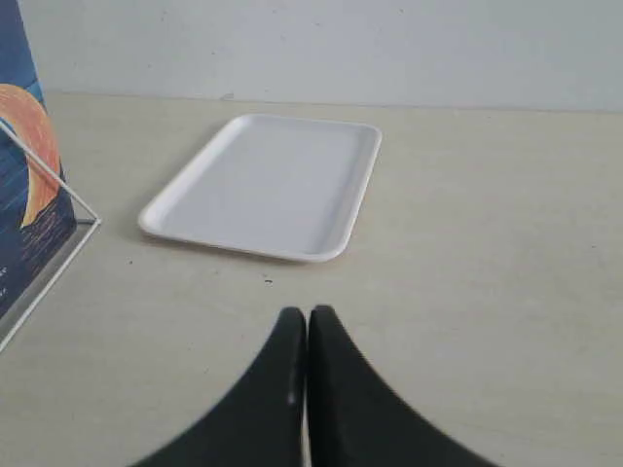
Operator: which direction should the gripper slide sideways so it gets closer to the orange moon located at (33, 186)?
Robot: Left
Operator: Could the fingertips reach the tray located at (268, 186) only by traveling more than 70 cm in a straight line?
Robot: No
